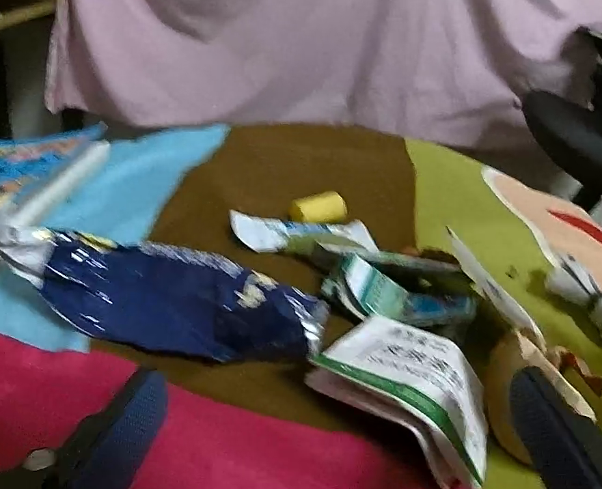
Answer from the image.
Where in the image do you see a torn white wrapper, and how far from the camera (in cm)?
(292,232), 21.1 cm
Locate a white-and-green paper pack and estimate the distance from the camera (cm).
(413,393), 11.7 cm
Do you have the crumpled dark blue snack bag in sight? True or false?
True.
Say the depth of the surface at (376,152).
31.9 cm.
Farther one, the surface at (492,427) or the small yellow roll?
The small yellow roll.
